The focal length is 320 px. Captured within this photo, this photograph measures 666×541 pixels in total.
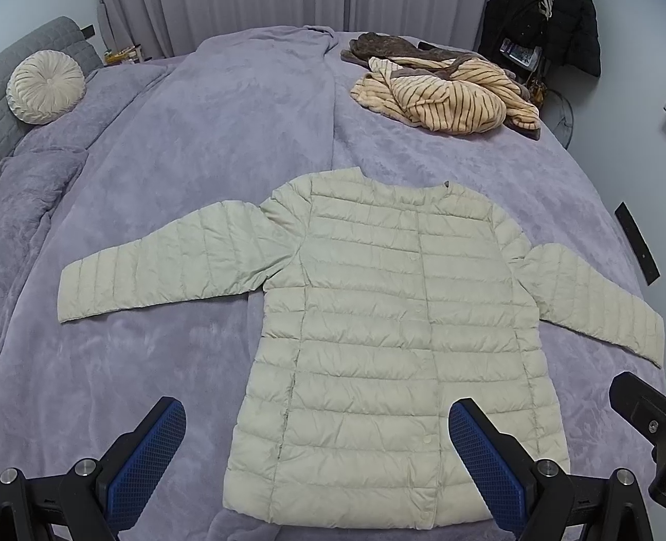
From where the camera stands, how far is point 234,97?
2.402 ft

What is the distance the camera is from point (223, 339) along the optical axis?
1.299ft

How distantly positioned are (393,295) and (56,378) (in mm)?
541

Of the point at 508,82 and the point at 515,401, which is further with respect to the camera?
the point at 508,82

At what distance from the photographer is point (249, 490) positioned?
0.251 meters

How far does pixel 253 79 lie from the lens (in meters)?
0.793

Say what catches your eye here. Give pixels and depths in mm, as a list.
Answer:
- purple bed (220,127): 656 mm
- quilted jacket (395,348): 374 mm

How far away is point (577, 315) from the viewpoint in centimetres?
42.1

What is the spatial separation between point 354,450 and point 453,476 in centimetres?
12.1

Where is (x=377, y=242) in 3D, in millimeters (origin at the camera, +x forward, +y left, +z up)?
(485, -68, 44)

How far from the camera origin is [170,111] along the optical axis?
716 millimetres

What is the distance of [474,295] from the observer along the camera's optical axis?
0.438 meters

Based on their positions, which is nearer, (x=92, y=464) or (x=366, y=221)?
(x=92, y=464)

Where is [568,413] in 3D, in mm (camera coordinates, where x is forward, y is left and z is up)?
(339, -359, -197)

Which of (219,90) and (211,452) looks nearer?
(211,452)

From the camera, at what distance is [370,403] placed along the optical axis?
1.085ft

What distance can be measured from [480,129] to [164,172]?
751mm

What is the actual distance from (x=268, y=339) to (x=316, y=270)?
0.392 feet
